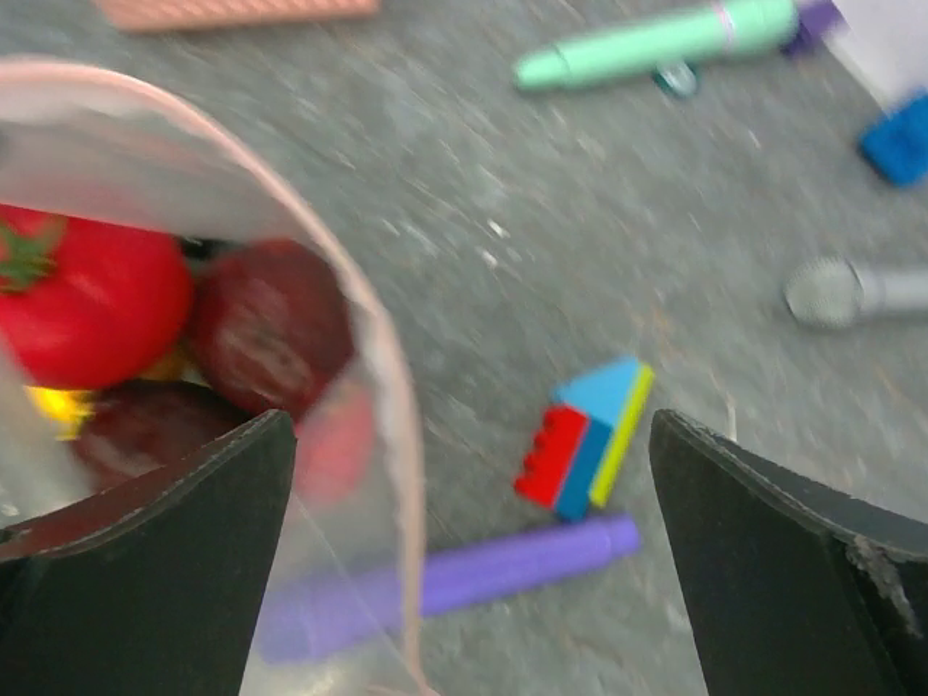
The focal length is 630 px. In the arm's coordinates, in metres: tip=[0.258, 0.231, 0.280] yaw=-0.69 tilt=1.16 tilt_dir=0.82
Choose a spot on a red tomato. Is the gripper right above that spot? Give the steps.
Red tomato: at (77, 297)
Going straight down, the gripper lands at: (414, 483)
Error right in the picture ≈ -0.126 m
Error up in the picture ≈ 0.049 m
Picture right, in the arm's axes = (cos(yaw), sin(yaw)) = (cos(-0.69), sin(-0.69)) = (0.771, -0.637)
Picture up, in the arm's axes = (-sin(yaw), cos(yaw)) = (0.637, 0.771)
Move = error right × picture right + error up × picture up = -0.126 × (0.771, -0.637) + 0.049 × (0.637, 0.771) = (-0.066, 0.118) m
Goal = tip + move = (0.258, 0.231) + (-0.066, 0.118) = (0.192, 0.349) m
Length of the move = √((-0.066)² + 0.118²) = 0.135 m
Lined up (within 0.02 m)? 0.135 ≥ 0.02, so no
